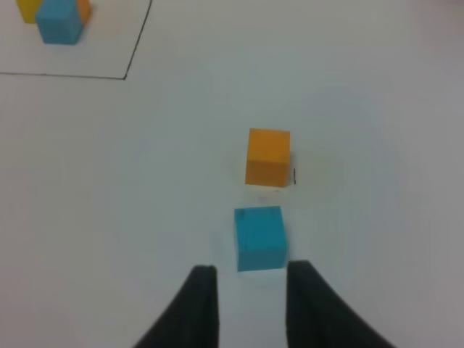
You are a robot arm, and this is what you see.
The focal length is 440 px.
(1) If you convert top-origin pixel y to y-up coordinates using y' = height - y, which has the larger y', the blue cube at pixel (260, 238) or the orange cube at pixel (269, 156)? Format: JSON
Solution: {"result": "the orange cube"}
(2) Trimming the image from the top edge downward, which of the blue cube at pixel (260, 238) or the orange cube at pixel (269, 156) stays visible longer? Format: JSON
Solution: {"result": "the blue cube"}
